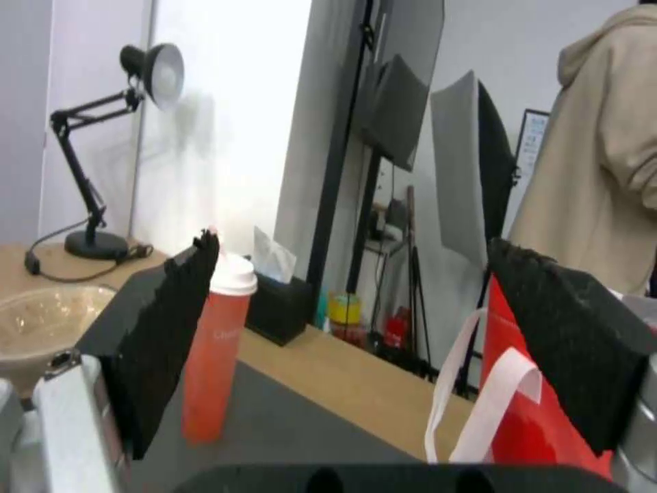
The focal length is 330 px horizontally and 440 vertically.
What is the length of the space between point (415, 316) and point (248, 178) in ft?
6.738

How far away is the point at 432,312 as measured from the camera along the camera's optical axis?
9.366 ft

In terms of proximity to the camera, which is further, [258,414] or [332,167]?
[332,167]

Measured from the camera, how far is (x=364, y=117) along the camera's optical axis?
776mm

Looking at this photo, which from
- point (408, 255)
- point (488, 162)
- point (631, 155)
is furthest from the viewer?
point (408, 255)

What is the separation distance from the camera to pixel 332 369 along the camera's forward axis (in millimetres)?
740

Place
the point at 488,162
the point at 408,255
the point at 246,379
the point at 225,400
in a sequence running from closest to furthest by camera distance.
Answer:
the point at 225,400, the point at 246,379, the point at 488,162, the point at 408,255

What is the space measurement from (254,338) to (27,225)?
3.269 ft

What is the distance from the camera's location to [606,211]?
0.870m

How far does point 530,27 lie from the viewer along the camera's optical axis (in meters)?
2.360

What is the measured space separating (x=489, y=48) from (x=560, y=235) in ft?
6.458

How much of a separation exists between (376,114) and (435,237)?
2.167m

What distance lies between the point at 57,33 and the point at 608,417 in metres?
1.533

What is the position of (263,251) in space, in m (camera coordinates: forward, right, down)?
(0.777, -0.153, 0.012)

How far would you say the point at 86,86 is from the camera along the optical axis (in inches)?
42.70

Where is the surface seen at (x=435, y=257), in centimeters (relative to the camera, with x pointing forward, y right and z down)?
(281.2, 90.3, 8.3)

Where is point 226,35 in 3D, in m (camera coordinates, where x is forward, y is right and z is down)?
(0.926, -0.287, -0.439)

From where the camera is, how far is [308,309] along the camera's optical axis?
0.846 meters

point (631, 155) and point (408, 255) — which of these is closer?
point (631, 155)

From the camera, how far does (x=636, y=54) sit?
0.819 metres

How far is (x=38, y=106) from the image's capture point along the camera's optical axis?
111.4cm

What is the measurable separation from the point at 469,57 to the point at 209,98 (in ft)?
7.398

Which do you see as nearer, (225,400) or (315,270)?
(225,400)
